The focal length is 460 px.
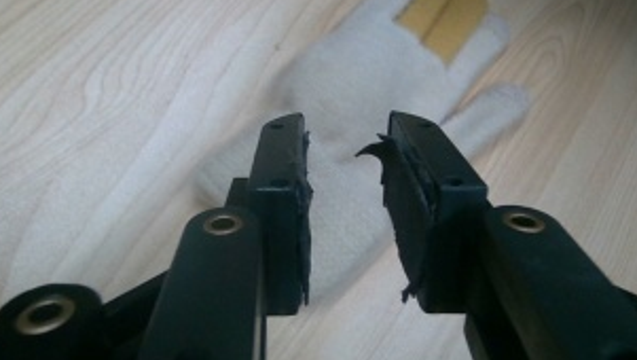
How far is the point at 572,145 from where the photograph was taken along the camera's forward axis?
0.823 ft

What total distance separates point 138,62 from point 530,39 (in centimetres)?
22.0

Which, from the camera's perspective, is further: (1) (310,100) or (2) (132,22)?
(2) (132,22)

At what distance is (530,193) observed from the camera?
23.5 centimetres

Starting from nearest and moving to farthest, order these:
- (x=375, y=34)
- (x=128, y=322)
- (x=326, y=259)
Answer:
1. (x=128, y=322)
2. (x=326, y=259)
3. (x=375, y=34)

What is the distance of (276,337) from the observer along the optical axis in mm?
188

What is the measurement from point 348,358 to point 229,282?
143 millimetres

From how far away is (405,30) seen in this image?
231 mm

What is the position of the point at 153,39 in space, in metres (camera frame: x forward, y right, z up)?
(0.220, -0.080, 0.069)

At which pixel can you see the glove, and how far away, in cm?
(375, 66), 21.0 cm

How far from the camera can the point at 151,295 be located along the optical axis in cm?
7.2

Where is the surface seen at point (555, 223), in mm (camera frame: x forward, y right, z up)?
(74, 38, -7)

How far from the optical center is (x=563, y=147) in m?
0.249

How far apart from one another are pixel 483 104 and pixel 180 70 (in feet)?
0.502

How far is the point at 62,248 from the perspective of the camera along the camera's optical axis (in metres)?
0.182

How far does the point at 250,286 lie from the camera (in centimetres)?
6.3

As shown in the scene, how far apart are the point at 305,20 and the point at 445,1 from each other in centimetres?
7.9

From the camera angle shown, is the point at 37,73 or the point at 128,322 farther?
the point at 37,73
